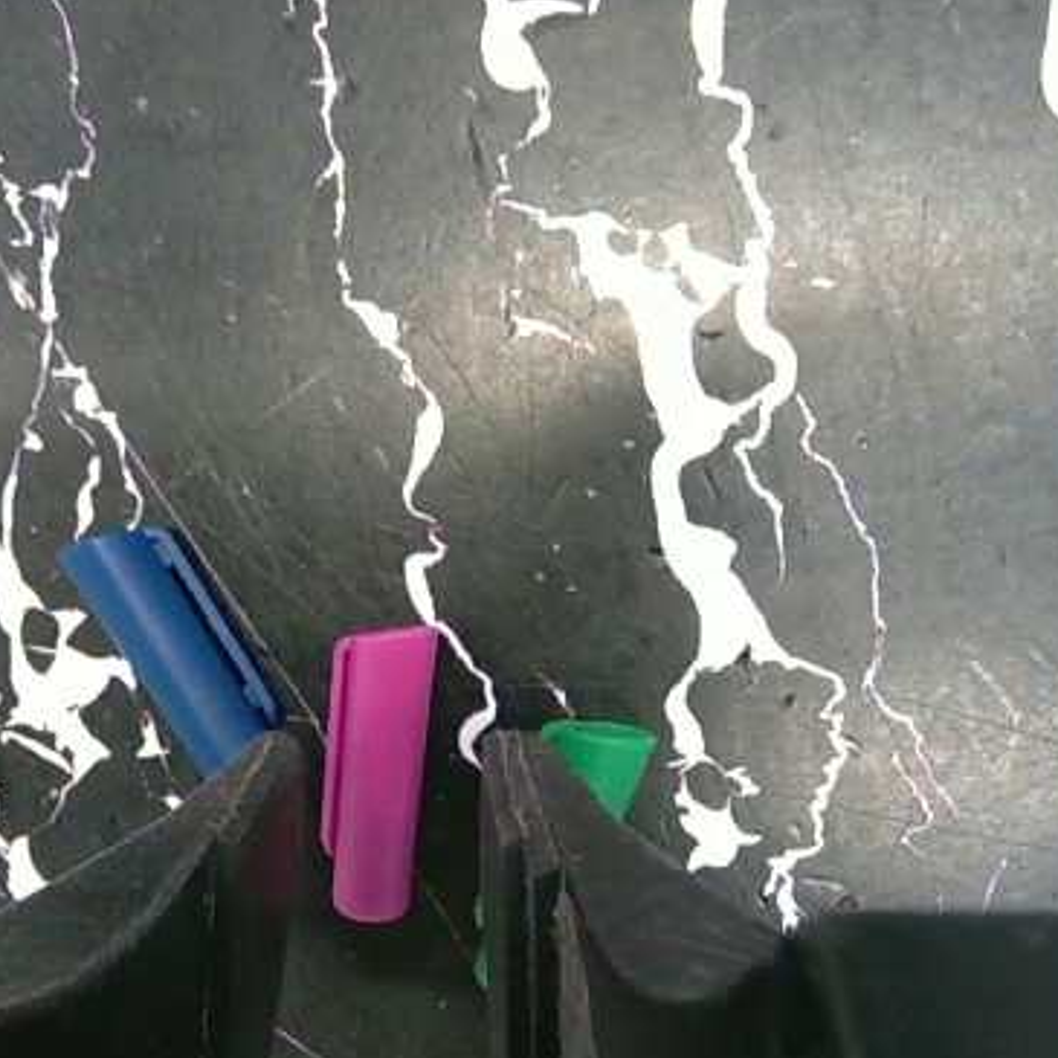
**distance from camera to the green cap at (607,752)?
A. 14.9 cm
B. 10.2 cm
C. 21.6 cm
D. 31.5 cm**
A

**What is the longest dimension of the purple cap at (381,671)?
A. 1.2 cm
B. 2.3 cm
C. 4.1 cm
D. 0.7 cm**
C

